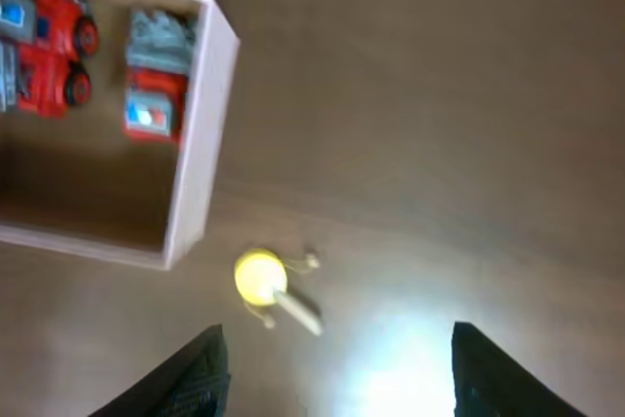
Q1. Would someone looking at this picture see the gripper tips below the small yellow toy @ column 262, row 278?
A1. Yes.

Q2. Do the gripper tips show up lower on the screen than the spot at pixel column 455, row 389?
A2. No.

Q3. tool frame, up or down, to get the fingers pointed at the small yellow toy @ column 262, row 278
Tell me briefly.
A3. It's down.

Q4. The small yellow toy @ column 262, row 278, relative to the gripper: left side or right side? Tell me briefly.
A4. Left!

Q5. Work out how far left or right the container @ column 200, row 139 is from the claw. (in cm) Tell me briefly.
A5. Close to 10.1cm left.

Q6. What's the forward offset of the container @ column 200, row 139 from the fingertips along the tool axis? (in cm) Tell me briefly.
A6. 21.2cm more.

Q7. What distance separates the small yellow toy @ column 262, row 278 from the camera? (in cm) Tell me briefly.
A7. Around 37.1cm.

